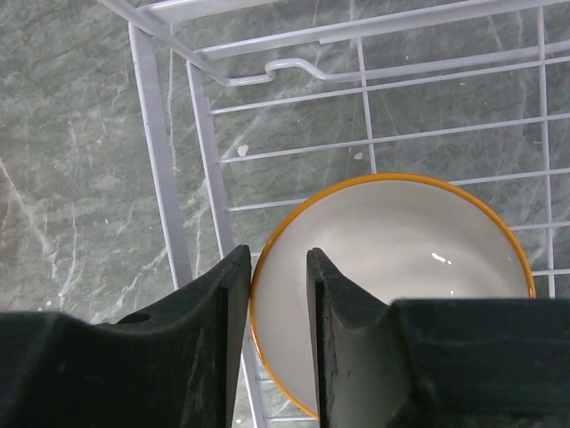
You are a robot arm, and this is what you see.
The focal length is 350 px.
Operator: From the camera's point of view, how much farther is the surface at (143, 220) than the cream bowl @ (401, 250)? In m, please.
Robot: 0.10 m
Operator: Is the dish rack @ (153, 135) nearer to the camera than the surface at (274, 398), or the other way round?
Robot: The dish rack @ (153, 135)
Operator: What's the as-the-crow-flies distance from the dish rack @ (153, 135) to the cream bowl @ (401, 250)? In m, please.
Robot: 0.11 m
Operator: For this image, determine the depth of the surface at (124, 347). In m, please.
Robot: 0.03 m
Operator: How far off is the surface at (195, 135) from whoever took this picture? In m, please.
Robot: 0.24 m
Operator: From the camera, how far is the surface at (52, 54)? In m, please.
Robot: 0.24 m
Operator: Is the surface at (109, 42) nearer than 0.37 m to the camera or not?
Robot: Yep
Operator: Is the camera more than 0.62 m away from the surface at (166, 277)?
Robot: Nope
